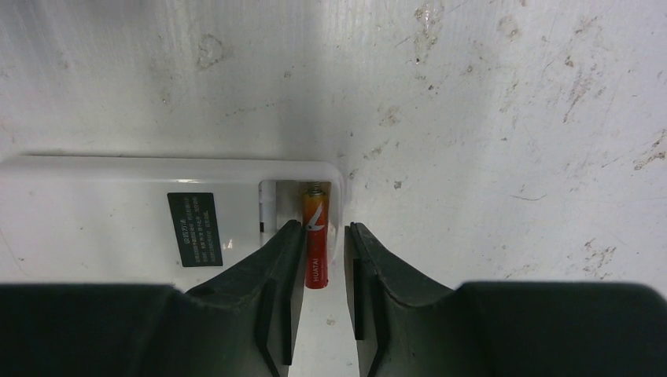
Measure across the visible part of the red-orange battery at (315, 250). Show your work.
True span ≈ 4.5 cm
Edges: (315, 183), (315, 288)
Span in pixels = 288 - 183 = 105 px
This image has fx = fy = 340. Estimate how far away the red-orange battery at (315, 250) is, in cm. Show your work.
Depth = focal length · true span / span in pixels = 340 · 4.5 / 105 = 14.6 cm
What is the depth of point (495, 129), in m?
0.15
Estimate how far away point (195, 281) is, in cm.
15.1
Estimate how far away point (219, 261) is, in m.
0.15
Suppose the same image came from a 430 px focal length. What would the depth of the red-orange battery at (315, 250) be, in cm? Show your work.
Depth = focal length · true span / span in pixels = 430 · 4.5 / 105 = 18.4 cm
